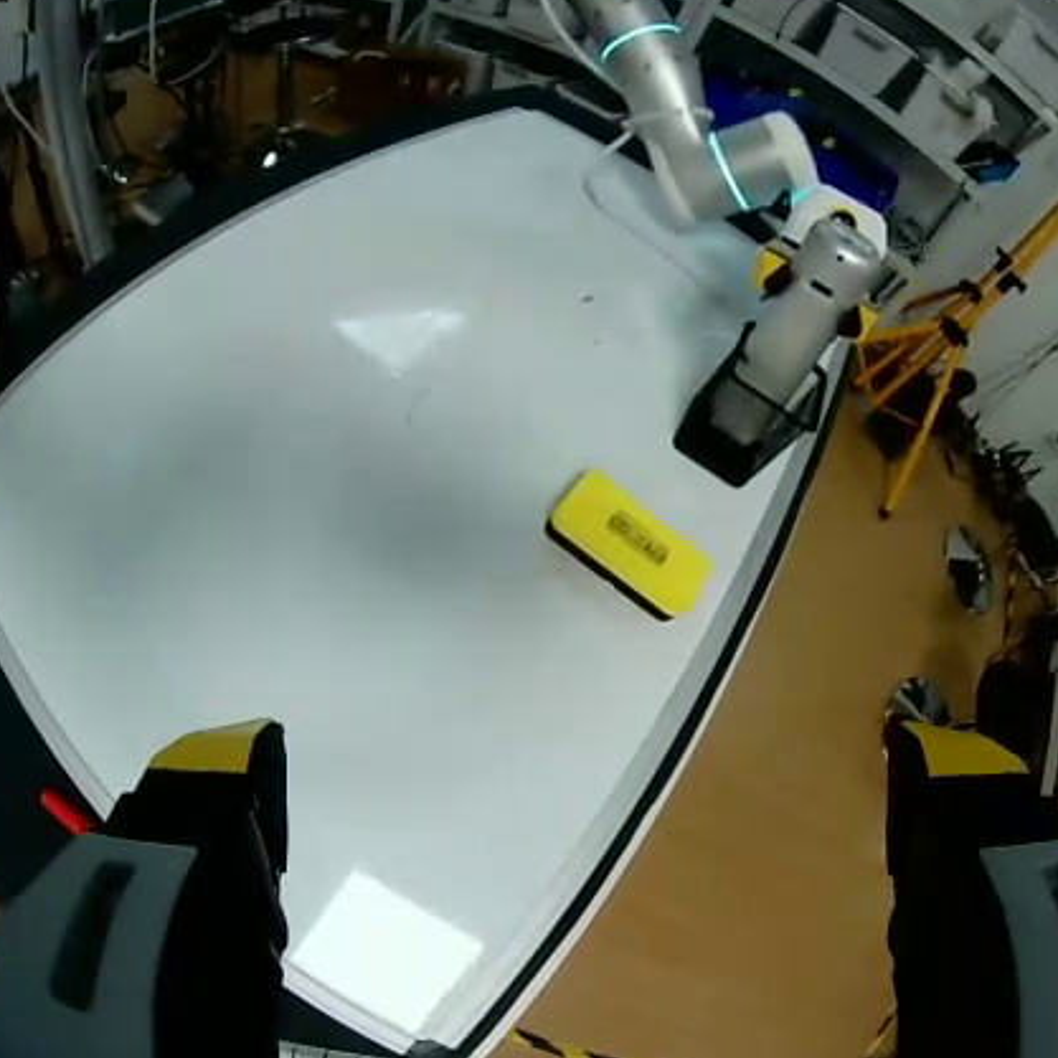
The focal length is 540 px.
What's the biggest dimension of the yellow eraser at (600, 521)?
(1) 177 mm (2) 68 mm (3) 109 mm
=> (3)
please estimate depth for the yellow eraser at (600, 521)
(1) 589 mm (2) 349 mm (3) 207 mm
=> (2)
